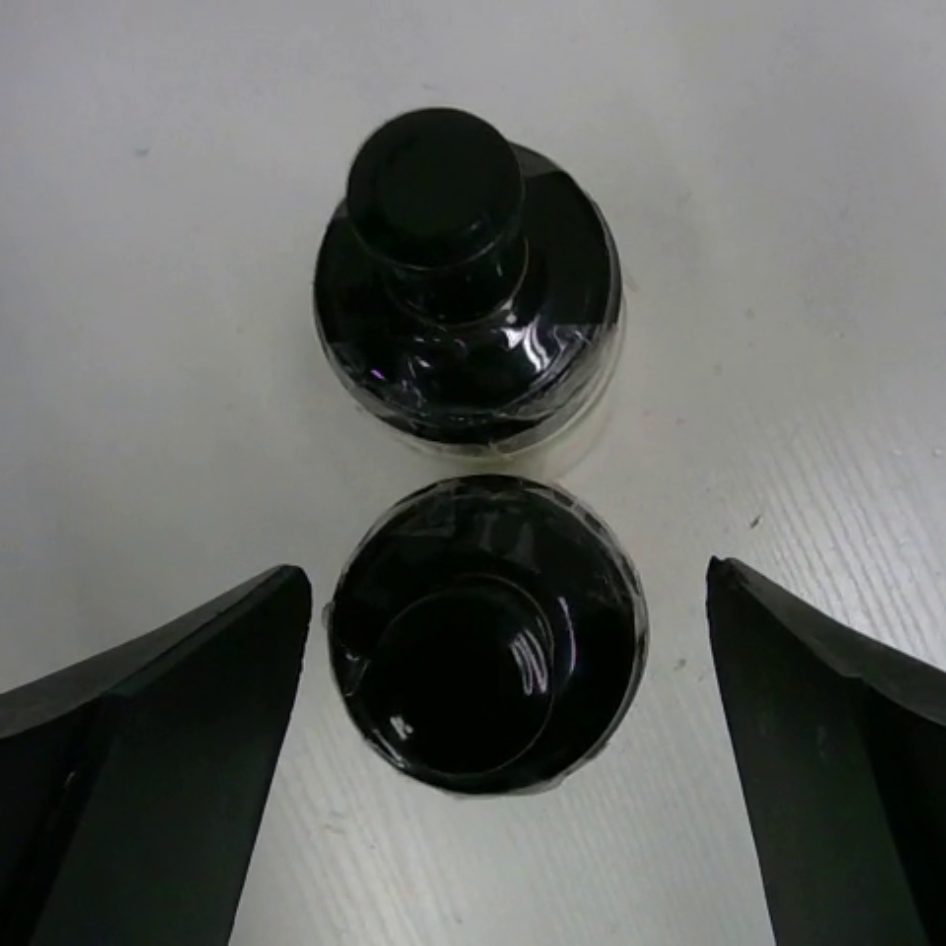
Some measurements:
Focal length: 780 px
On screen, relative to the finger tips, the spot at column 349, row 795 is lower.
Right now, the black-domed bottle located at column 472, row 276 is 6cm from the gripper tips.
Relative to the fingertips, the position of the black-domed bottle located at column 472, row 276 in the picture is higher.
